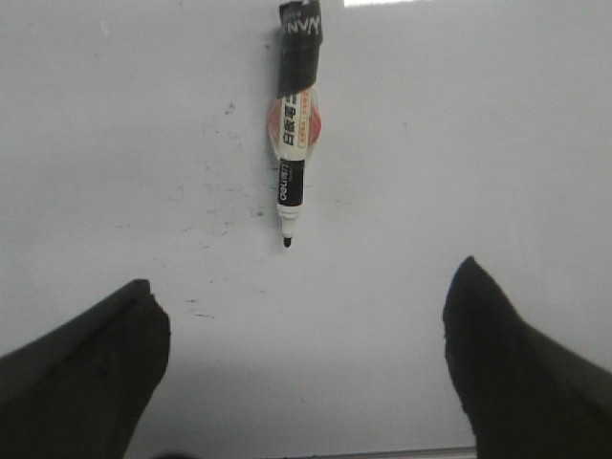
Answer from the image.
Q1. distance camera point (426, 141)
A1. 27.6 centimetres from the camera.

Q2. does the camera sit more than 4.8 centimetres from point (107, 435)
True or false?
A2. True.

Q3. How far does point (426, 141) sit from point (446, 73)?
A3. The distance is about 3.9 centimetres.

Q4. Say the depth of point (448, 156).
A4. The camera is 27.9 centimetres from point (448, 156).

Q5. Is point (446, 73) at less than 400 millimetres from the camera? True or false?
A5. True.

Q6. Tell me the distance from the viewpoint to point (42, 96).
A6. I'd say 26.7 centimetres.

